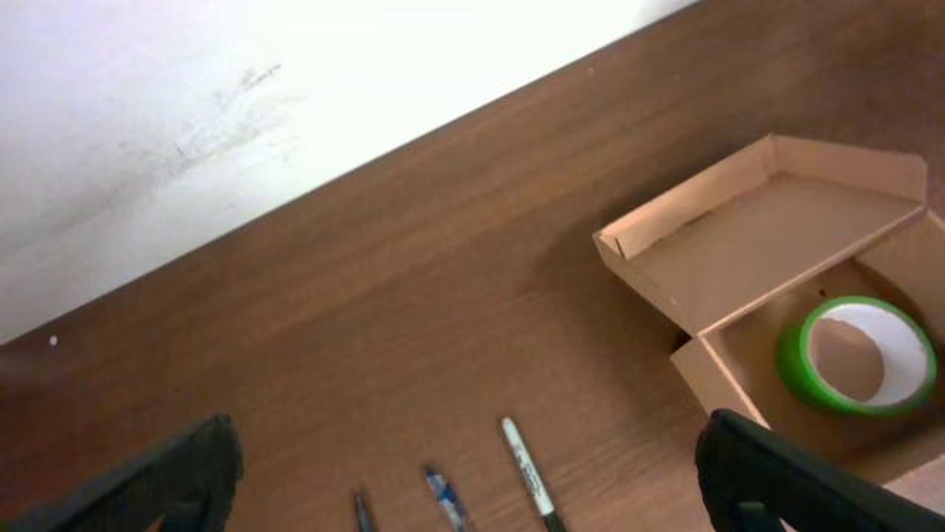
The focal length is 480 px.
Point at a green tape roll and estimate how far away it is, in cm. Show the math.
Pixel: (901, 340)
Edge pixels: (856, 297), (856, 413)
Span in pixels = 413 − 297 = 116 px
True span ≈ 9.1 cm
Distance = focal length × true span ÷ span in pixels = 480 × 9.1 ÷ 116 = 37.7 cm
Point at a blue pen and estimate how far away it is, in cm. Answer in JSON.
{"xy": [448, 501], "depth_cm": 43.1}
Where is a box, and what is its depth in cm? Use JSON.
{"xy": [799, 226], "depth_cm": 38.1}
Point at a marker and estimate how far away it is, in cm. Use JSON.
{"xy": [526, 466], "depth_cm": 42.9}
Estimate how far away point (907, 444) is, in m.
0.359
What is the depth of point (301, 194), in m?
0.575
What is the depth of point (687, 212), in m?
0.460
